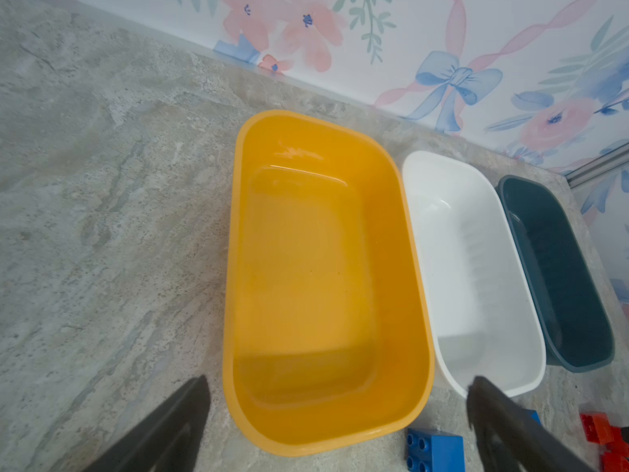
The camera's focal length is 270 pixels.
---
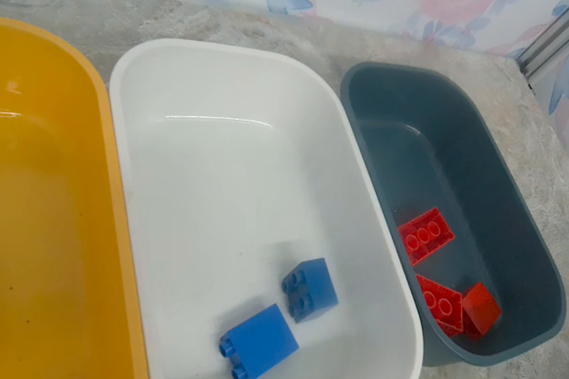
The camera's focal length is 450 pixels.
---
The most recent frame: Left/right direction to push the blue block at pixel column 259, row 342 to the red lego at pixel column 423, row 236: right.
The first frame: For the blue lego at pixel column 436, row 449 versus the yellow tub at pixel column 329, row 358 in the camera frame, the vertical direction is down.
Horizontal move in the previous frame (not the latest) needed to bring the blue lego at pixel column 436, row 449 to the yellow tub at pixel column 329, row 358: left.
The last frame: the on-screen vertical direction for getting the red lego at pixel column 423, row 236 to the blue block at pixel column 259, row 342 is down
